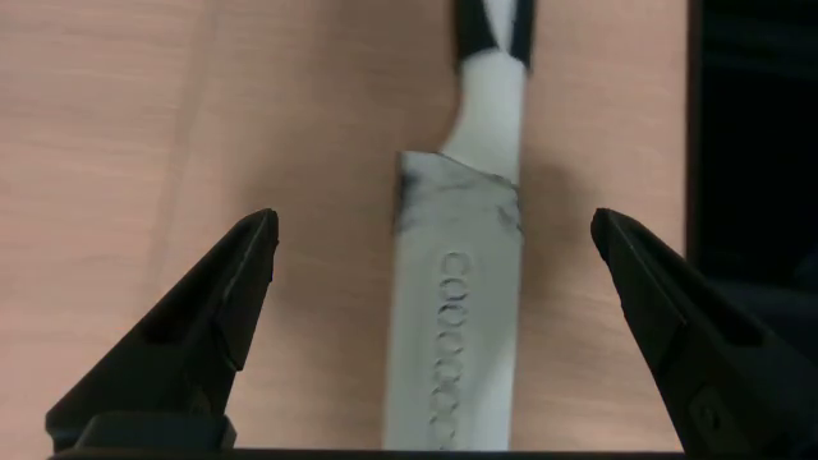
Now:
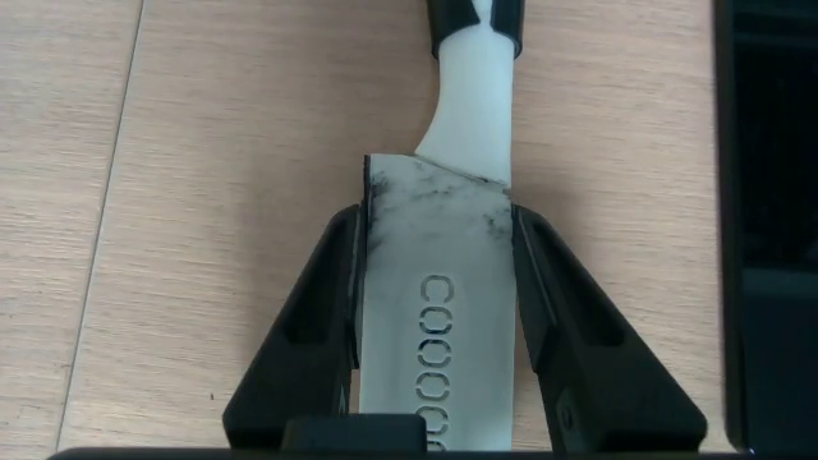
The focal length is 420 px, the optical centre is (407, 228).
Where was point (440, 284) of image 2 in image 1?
[458, 260]
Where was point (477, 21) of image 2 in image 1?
[495, 45]
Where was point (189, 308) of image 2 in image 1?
hidden
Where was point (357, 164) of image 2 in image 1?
[388, 156]
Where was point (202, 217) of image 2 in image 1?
[257, 196]
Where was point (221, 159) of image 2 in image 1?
[274, 148]
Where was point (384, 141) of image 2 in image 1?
[411, 138]
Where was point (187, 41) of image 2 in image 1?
[247, 48]
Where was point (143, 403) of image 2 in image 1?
hidden
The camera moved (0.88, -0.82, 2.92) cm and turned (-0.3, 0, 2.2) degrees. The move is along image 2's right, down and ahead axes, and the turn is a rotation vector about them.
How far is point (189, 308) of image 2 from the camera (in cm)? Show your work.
Same point in image 1: hidden, so can't triangulate
Estimated depth ~ 14.4 cm
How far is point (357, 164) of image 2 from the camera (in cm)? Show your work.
Same point in image 1: (388, 156)
Lens distortion: small
With the camera's turn undone = (388, 156) rotated by (0.3, 0, -2.2) degrees = (385, 155)
Shift in x = 385 - 357 = 28 px
Pixels from centre = 385 - 407 = -22 px
Depth = (focal length * move right - pixels from centre * move ahead) / shift = (420 * 0.88 - (-22) * 2.92) / 28 = (369.6 - (-64.24)) / 28 = 433.84 / 28 = 15.5 cm
